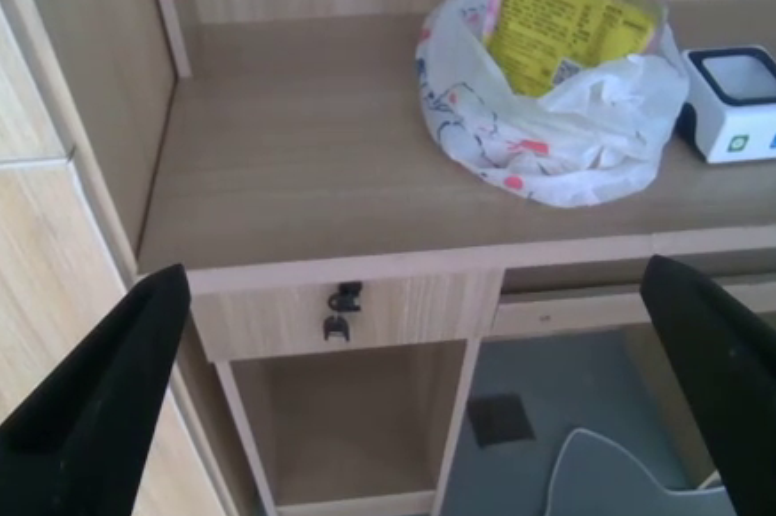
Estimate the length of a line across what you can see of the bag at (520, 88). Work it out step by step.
Physical size: about 24.7 cm
Edges: (418, 56), (670, 135)
Apparent size = sqrt((670 - 418)^2 + (135 - 56)^2) = 264 px
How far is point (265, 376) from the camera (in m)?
0.951
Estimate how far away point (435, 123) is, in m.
0.554
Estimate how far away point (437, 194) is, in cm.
53.8
